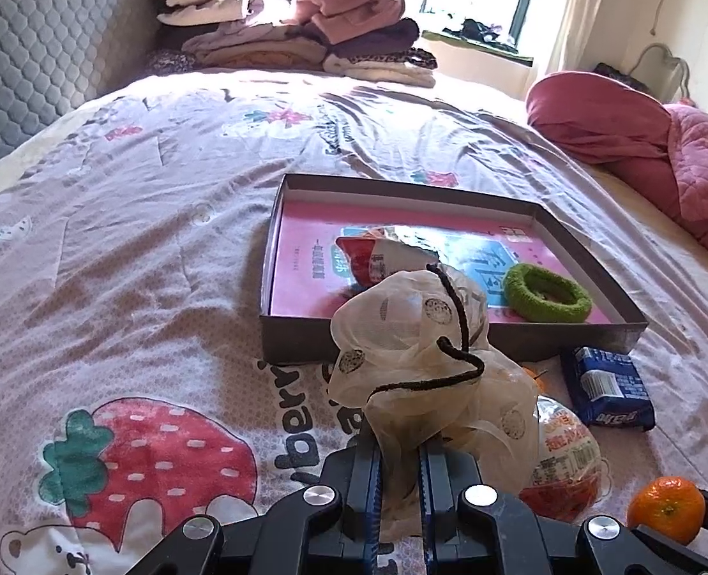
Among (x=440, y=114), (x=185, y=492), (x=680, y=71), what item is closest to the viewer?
(x=185, y=492)

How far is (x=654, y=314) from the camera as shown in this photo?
1.079ft

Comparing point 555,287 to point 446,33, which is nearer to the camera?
point 555,287

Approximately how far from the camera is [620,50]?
2.335m

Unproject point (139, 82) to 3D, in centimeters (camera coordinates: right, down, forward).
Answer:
(-54.8, -51.4, 78.2)

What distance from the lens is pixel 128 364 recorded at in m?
0.210

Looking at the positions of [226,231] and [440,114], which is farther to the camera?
[440,114]

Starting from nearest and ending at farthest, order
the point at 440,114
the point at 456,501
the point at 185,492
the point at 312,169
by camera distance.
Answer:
the point at 456,501 < the point at 185,492 < the point at 312,169 < the point at 440,114

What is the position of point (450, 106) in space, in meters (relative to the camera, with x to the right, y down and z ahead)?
(0.217, -0.436, 0.851)

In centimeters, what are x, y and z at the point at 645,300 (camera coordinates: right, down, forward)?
(31.6, 0.9, 34.5)

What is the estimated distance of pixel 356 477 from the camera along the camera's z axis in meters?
0.084

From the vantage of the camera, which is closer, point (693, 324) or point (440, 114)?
point (693, 324)

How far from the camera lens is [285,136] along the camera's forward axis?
0.548 metres

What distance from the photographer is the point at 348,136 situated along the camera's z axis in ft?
1.917

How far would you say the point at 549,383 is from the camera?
23.6 cm

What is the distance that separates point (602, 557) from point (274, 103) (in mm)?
782

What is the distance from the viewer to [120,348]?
221 millimetres

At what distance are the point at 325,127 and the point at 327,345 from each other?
473mm

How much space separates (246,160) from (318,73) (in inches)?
33.55

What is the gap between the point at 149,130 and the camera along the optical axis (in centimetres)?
52.5

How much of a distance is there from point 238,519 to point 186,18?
4.429 feet

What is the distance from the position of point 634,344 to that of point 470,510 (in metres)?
0.295

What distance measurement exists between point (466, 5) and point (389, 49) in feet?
8.414
